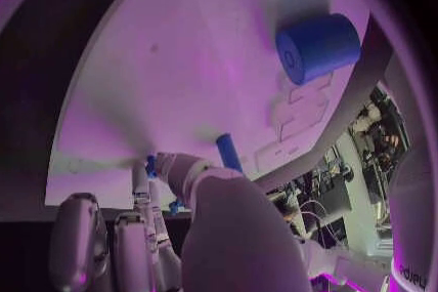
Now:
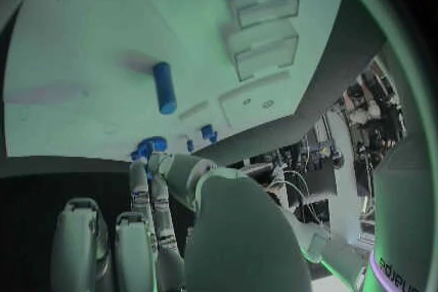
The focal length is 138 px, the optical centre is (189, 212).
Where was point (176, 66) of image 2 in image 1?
[233, 133]
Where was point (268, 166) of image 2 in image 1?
[282, 195]
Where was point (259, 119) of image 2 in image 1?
[283, 162]
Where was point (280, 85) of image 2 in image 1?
[305, 134]
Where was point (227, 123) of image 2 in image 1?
[257, 170]
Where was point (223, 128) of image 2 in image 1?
[253, 174]
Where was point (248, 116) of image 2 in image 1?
[275, 162]
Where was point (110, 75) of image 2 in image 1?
[176, 139]
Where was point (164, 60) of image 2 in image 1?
[225, 129]
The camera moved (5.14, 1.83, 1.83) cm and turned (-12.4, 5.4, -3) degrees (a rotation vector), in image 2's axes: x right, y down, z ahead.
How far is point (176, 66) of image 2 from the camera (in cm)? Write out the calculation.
Same point in image 1: (233, 133)
Lens distortion: too large to triangulate
Estimated depth ≈ 10.4 cm
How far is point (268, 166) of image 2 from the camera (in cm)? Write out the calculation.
Same point in image 1: (282, 195)
Lens distortion: too large to triangulate
Estimated depth ≈ 148.1 cm
